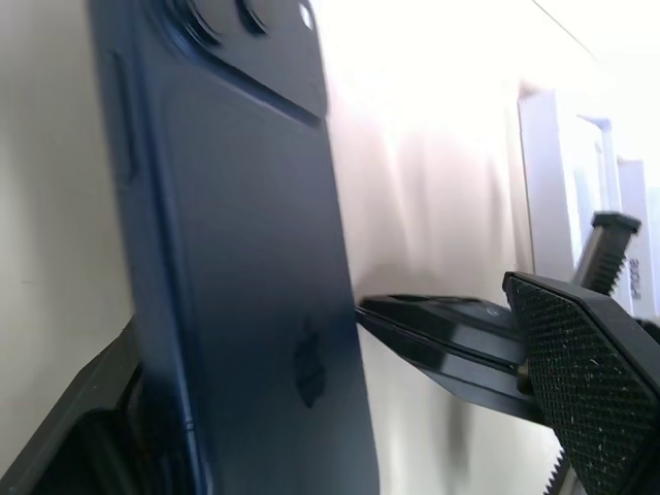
The distance from the camera to pixel column 485, row 404 is 11.8 cm.
Pixel column 430, row 351 appears at a camera distance of 12.1 cm.
Seen from the camera, pixel column 514, row 221 lies at a depth of 23.4 cm.
Seen from the camera, pixel column 573, row 410 lies at a depth of 7.2 cm.
The distance between the camera and pixel column 466, row 317 comes out to 11.9 cm.
A straight line from pixel column 485, row 404 to pixel column 466, row 317 would be 2.6 cm long.
